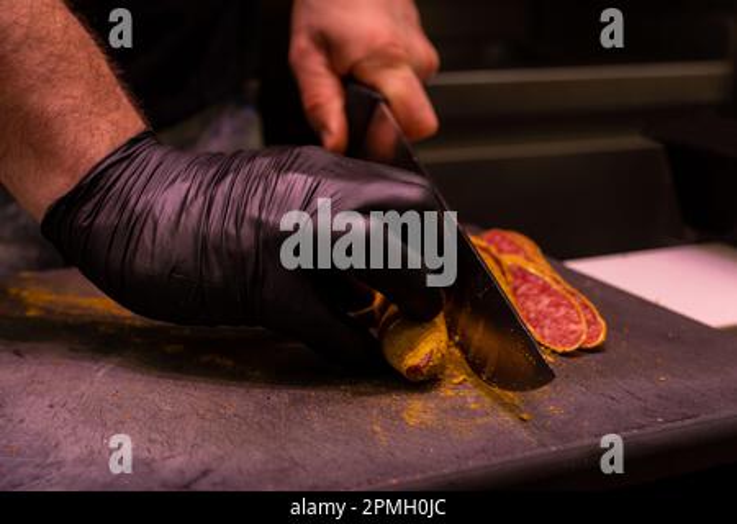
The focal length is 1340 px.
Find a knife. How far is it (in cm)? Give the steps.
Pixel: (474, 279)
Opposite edges: (349, 82), (526, 387)
Span in the image = sqrt((526 - 349)**2 + (387 - 82)**2) = 353 px
Real span ~ 17.0 cm
Distance from the camera = focal length * real span / span in the image = 1340 * 17.0 / 353 = 64.5 cm
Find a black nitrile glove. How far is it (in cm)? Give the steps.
Pixel: (231, 238)
Opposite edges: (48, 215), (438, 290)
Span in the image = sqrt((438 - 48)**2 + (290 - 215)**2) = 397 px
Real span ~ 19.3 cm
Distance from the camera = focal length * real span / span in the image = 1340 * 19.3 / 397 = 65.1 cm
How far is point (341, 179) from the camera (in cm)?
64.5
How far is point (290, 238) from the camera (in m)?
0.64
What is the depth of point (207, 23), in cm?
93.7
